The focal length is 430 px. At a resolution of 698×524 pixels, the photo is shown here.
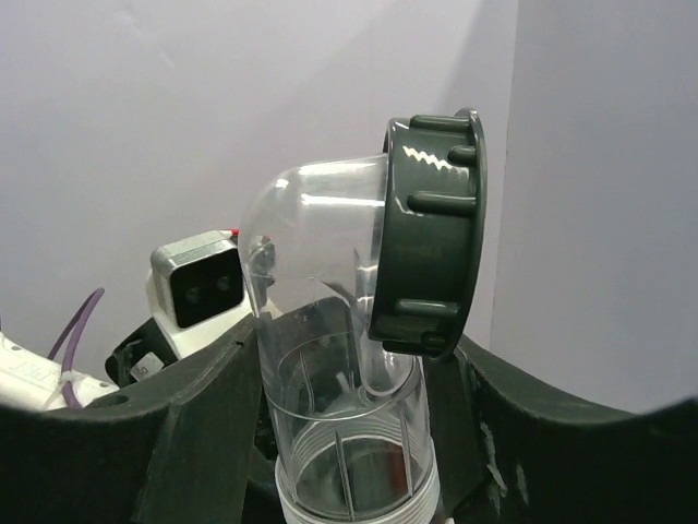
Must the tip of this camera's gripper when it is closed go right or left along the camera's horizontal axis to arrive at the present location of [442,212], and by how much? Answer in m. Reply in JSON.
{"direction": "right", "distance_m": 0.020}

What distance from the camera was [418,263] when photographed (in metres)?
0.089

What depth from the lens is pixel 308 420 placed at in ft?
0.401

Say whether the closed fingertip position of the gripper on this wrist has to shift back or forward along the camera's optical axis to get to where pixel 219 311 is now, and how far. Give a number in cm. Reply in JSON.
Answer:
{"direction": "forward", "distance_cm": 8.9}

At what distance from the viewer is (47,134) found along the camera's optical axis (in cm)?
57.1

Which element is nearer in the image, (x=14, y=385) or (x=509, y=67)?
(x=14, y=385)

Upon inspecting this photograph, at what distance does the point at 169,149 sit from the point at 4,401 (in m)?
0.420

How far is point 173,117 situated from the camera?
0.626 m

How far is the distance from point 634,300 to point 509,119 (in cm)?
41.3

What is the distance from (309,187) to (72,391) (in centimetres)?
32.7

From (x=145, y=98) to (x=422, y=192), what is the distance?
64.1cm

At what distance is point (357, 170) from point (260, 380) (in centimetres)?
7.0

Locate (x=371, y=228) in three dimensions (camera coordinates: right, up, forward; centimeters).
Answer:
(0.5, 0.9, 9.9)

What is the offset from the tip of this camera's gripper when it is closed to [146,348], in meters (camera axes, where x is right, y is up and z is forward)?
(-0.125, -0.032, 0.117)

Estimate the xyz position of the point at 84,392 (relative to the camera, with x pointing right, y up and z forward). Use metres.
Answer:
(-0.208, -0.098, 0.333)

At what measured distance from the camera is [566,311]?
2.606 feet

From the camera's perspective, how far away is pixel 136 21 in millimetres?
575

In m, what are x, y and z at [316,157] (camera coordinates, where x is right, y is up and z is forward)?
(-0.055, 0.184, 0.725)

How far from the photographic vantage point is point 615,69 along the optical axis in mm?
648

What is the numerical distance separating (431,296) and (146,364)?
0.234 m

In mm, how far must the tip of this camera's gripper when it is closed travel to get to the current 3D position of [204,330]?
114

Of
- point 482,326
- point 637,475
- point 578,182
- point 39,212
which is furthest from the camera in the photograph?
point 482,326

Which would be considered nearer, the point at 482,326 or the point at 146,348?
the point at 146,348

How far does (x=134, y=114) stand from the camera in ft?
1.985

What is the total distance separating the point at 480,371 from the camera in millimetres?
91

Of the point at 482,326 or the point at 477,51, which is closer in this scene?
the point at 477,51

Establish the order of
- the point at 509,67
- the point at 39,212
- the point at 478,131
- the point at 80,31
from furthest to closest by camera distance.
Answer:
the point at 509,67 > the point at 39,212 > the point at 80,31 > the point at 478,131
